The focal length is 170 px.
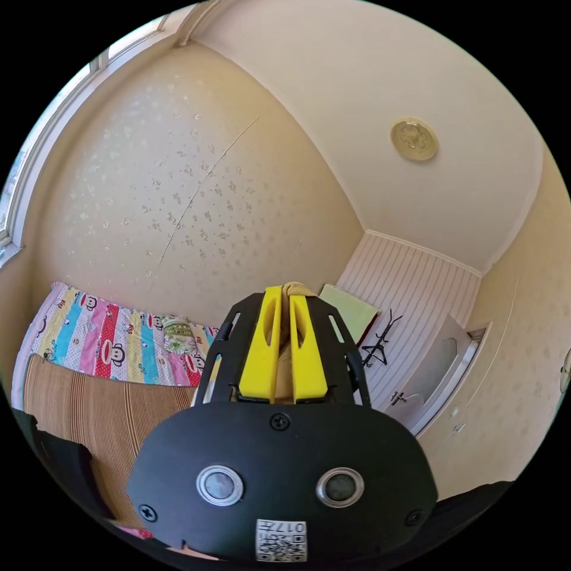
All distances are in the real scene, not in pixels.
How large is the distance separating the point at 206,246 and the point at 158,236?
1.400 ft

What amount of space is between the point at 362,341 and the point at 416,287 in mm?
1115

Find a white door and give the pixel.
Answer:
(434,369)

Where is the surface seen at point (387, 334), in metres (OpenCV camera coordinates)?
(1.388, 0.625, 2.064)

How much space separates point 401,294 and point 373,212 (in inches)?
49.56

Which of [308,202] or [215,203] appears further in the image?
[308,202]

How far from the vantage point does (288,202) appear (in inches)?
63.68

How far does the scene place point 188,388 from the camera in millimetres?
860

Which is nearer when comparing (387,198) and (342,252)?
(387,198)

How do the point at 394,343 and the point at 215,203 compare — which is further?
the point at 394,343

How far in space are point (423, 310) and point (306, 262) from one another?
1768 mm

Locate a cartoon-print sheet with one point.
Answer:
(107, 345)

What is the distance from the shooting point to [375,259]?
8.190 ft

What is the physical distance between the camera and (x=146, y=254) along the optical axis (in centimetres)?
101.7

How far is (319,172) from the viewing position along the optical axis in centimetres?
165.2

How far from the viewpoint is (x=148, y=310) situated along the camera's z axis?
46.39 inches

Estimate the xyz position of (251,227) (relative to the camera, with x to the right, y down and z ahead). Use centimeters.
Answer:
(-35.8, -59.7, 151.0)

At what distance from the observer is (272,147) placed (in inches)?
48.26

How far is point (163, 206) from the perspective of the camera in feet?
3.148
